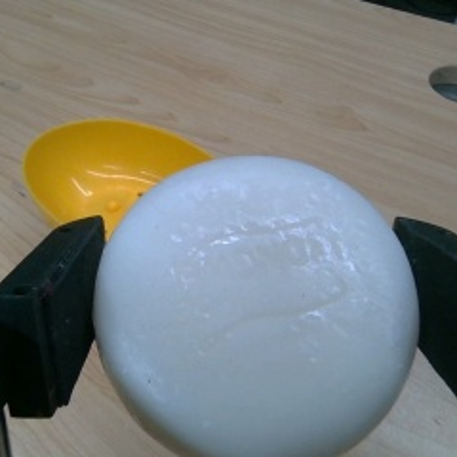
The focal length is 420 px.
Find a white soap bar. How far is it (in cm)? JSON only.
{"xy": [256, 318], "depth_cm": 7.4}
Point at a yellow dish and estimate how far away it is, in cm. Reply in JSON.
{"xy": [96, 160], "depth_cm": 23.7}
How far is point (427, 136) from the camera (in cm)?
29.1
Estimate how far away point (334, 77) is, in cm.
33.5
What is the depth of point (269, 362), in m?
0.072
